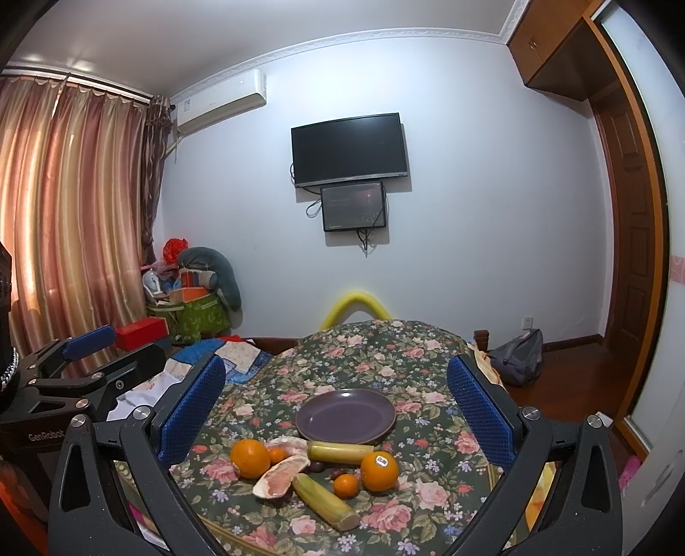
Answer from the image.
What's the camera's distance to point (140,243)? About 1.73 m
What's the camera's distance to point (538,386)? About 1.19 m
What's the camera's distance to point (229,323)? About 1.96 m
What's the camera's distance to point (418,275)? About 1.64 m
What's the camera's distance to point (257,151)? About 1.72 m
